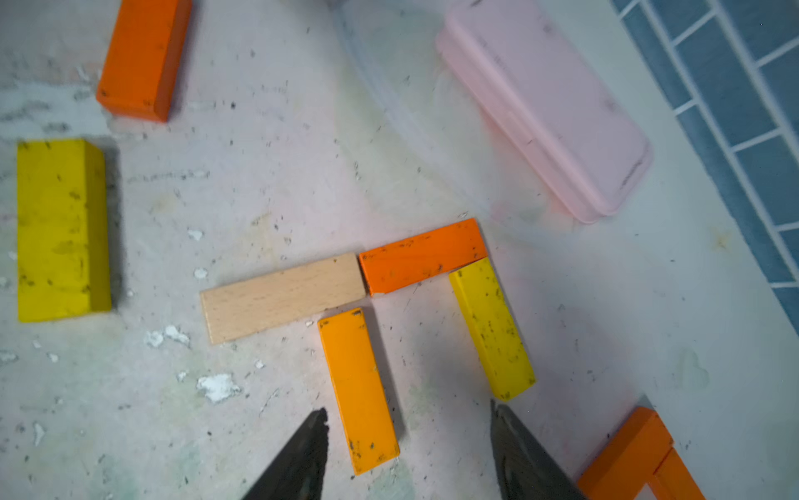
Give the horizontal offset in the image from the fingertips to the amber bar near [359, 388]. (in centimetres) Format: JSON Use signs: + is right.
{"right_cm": -2.8}

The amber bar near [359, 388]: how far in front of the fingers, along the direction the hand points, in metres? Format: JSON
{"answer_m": 0.058}

